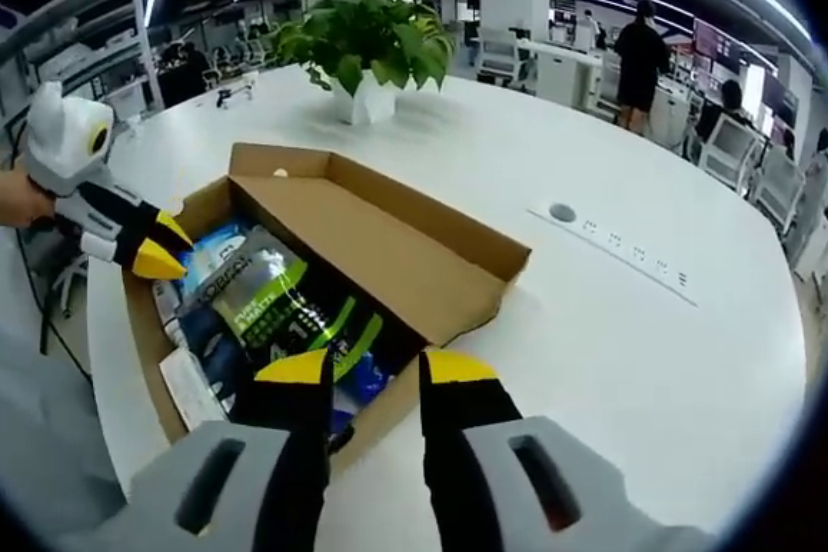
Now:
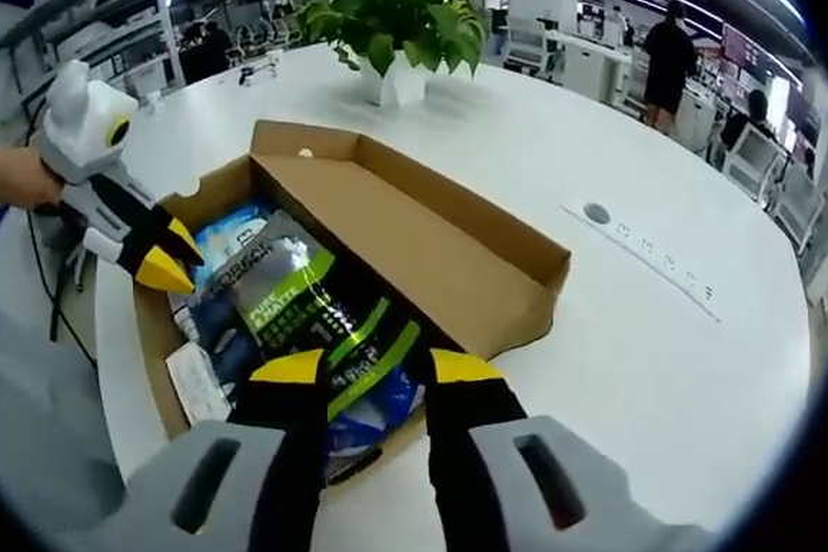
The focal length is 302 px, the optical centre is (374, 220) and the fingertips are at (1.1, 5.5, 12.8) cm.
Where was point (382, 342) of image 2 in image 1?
[352, 335]
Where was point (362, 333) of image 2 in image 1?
[334, 329]
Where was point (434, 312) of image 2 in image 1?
[398, 308]
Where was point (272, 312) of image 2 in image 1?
[253, 316]
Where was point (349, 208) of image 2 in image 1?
[321, 221]
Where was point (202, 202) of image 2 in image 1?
[186, 221]
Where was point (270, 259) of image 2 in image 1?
[251, 270]
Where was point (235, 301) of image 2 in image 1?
[220, 308]
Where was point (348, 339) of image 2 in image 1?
[321, 335]
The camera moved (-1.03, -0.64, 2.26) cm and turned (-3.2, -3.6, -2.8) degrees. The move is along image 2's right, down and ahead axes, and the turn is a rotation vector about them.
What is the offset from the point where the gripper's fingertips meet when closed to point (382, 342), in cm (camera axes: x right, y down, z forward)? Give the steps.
Match in image 1: (352, 335)
Lens distortion: small
Corrected for the turn = (352, 335) rotated by (3.2, 3.6, 2.8) degrees = (366, 315)
Disparity in y = 315 - 342 = -27 px
Pixels from centre = 315 - 220 = 95 px
Depth = (focal length · move down - pixels from centre · move ahead) / disparity = (302 · (-0.64) - 95 · 2.26) / (-27) = (-193.28 - 214.7) / (-27) = -407.98 / (-27) = 15.1 cm
Right of the camera ≈ 0.5 cm
Down from the camera ≈ 6.5 cm
From the fingertips = (right, down, depth) - fingertips = (0.5, 6.5, 15.1) - (1.1, 5.5, 12.8) = (-0.6, 1.0, 2.3) cm
Between the fingers? no
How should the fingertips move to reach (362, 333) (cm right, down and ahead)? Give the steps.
Match in image 1: (334, 329)
Lens distortion: small
Corrected for the turn = (334, 329) rotated by (3.2, 3.6, 2.8) degrees = (349, 308)
Disparity in y = 308 - 333 = -25 px
Pixels from centre = 308 - 220 = 88 px
Depth = (focal length · move down - pixels from centre · move ahead) / disparity = (302 · (-0.64) - 88 · 2.26) / (-25) = (-193.28 - 198.88) / (-25) = -392.16 / (-25) = 15.7 cm
Right of the camera ≈ -0.6 cm
Down from the camera ≈ 6.2 cm
From the fingertips = (right, down, depth) - fingertips = (-0.6, 6.2, 15.7) - (1.1, 5.5, 12.8) = (-1.7, 0.7, 2.9) cm
Between the fingers? no
